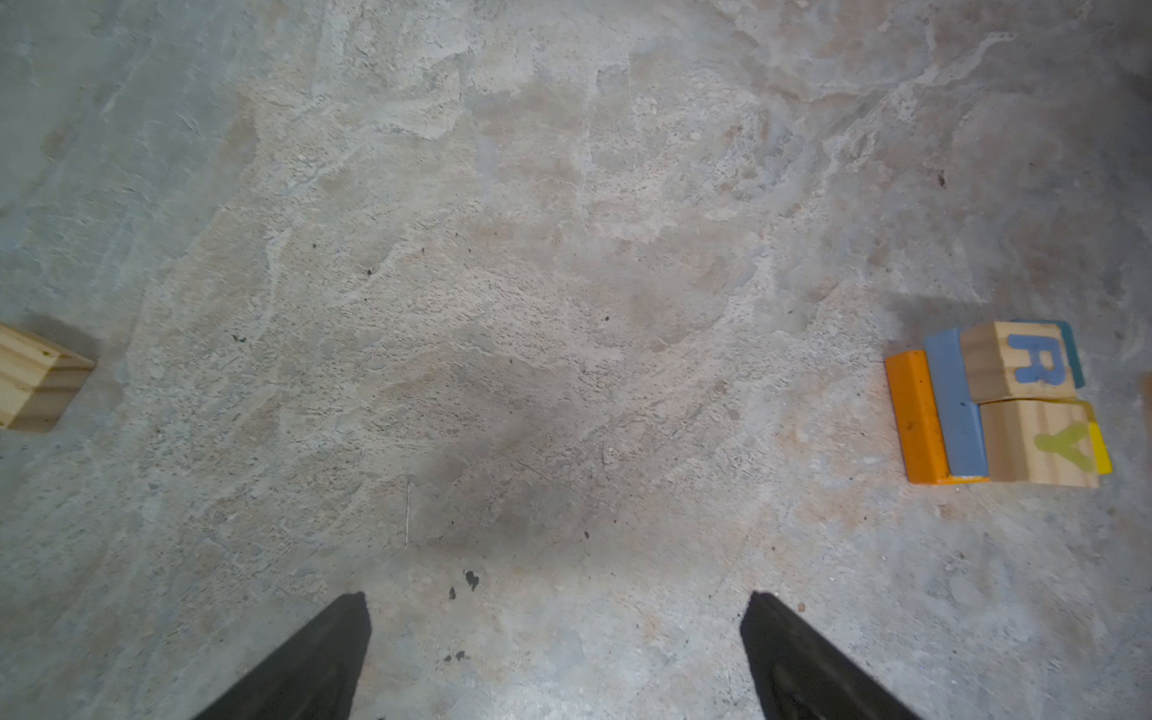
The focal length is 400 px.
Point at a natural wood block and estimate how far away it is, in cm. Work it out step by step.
Location: (1017, 366)
Opposite edges: (1016, 322), (1019, 398)
Size in the image = √((1019 − 1016)² + (398 − 322)²) = 76 px
True size ≈ 3.0 cm
Distance from the camera = focal length × true size ÷ size in the image = 400 × 3.0 ÷ 76 = 15.8 cm
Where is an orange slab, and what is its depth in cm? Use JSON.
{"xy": [909, 381], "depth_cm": 19.0}
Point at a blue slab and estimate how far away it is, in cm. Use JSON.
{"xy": [962, 426], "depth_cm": 17.4}
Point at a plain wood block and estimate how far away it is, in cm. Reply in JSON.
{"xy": [1029, 438], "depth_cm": 15.3}
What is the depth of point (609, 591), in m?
0.168
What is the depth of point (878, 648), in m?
0.175
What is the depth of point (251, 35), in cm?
20.1
